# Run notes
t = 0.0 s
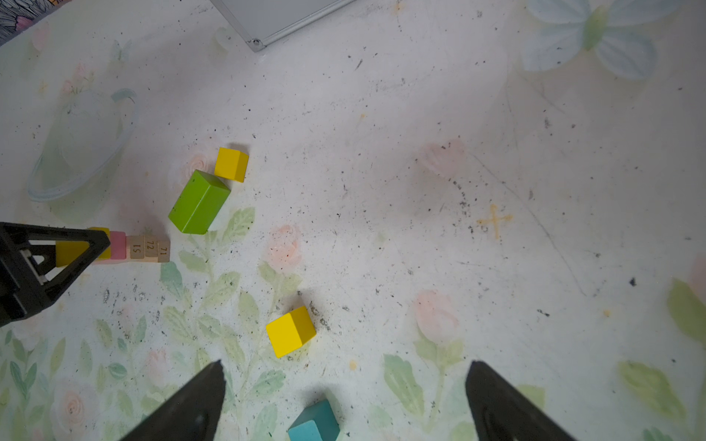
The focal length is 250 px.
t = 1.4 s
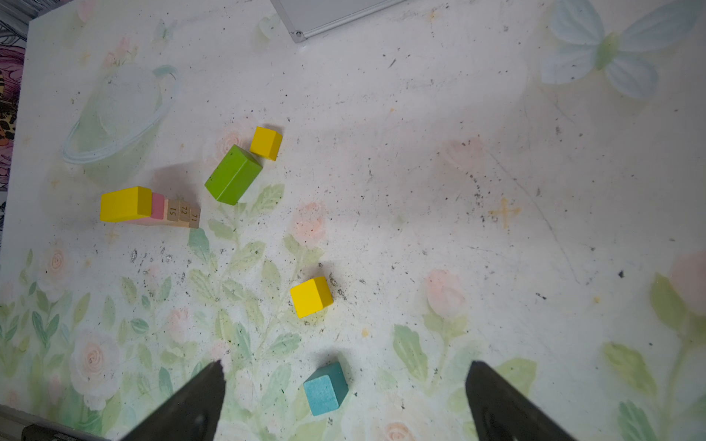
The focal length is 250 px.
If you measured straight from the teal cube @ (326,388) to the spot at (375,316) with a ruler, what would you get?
7.8 cm
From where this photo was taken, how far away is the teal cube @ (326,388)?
22.7 cm
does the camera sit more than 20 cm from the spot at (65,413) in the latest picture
Yes
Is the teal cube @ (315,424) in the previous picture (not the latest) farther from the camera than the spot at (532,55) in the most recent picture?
No
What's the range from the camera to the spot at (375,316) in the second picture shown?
25.4 cm
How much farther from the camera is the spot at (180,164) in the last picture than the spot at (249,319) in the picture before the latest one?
9.1 cm
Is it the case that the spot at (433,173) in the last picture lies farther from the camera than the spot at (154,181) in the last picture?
No
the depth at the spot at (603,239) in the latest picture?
21.3 cm
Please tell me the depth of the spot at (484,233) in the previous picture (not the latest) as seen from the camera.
21.0 cm
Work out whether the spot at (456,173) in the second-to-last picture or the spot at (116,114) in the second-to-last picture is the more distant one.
The spot at (116,114) in the second-to-last picture
